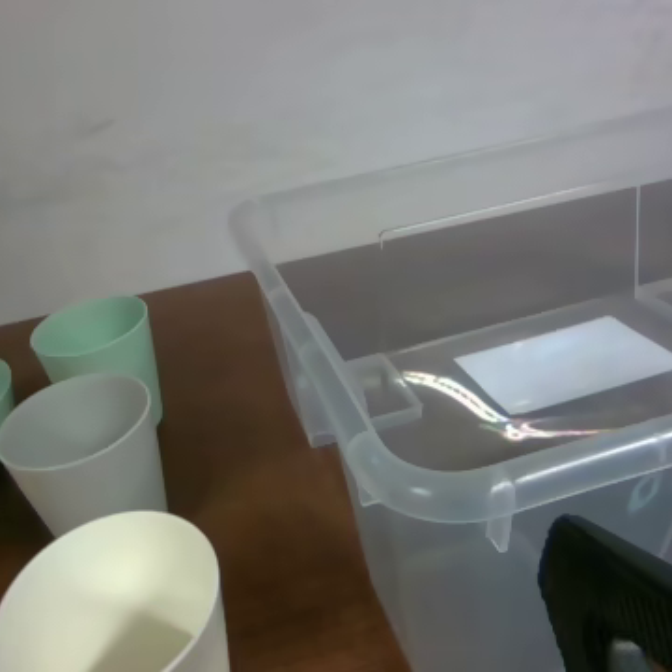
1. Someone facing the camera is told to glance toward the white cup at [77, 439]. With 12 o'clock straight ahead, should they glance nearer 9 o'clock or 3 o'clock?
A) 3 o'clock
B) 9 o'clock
A) 3 o'clock
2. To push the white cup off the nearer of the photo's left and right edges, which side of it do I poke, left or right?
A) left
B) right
B) right
